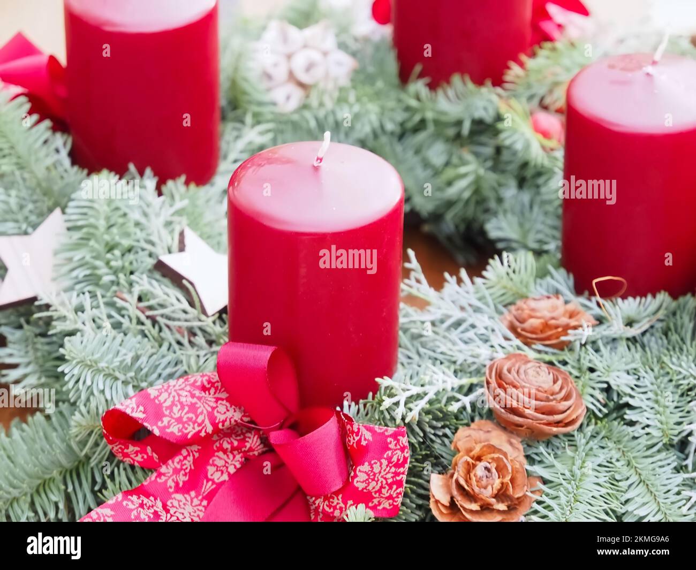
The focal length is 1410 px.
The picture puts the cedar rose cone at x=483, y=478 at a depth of four hundred forty-four millimetres.
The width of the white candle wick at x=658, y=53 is three millimetres.
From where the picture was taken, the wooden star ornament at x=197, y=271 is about five hundred nine millimetres away.
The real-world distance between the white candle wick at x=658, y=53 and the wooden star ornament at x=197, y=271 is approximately one hundred eighty-two millimetres.
